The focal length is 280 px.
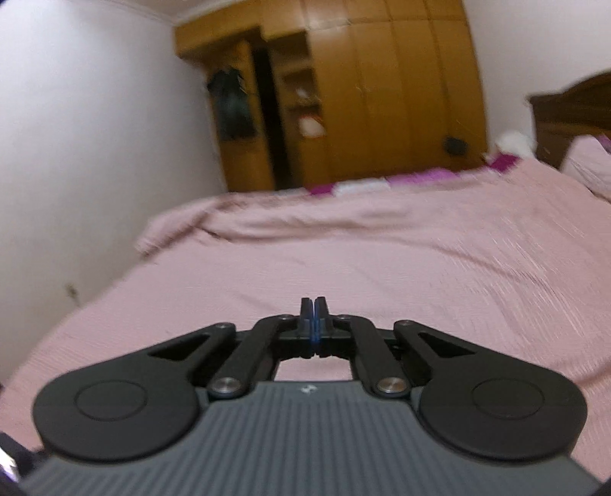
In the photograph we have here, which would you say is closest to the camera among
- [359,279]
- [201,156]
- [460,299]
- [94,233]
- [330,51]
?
[460,299]

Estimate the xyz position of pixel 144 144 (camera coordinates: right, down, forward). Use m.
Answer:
(-1.439, -0.808, 2.074)

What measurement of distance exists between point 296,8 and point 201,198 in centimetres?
226.5

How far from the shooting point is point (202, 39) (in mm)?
2330

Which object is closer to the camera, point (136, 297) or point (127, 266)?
point (136, 297)

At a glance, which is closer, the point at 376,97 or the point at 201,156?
the point at 376,97

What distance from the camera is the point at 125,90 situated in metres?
1.787

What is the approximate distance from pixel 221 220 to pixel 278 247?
1.004ft

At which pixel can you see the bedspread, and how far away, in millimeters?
(343, 267), 687 millimeters

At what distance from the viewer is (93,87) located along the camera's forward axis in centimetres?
143.8

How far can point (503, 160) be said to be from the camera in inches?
53.22

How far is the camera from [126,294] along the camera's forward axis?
2.400 feet

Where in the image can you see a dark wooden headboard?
(573,114)

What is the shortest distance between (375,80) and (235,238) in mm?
2117

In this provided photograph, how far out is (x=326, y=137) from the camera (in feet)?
8.491

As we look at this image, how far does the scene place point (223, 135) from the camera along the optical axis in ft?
9.607

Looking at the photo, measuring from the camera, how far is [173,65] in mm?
2381

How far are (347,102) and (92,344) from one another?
257.7cm

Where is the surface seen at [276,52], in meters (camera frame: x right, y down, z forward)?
(-0.373, -2.075, 2.704)
